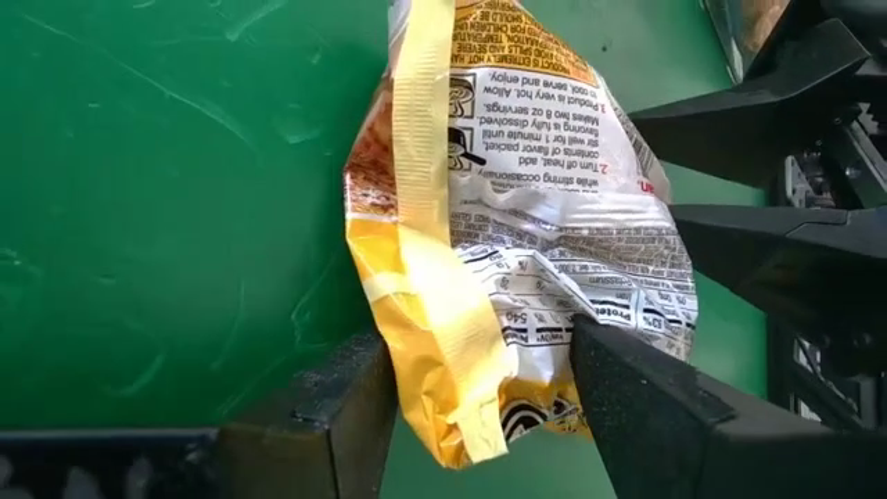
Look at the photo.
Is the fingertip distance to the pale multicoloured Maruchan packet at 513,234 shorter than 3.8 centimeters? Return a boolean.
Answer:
True
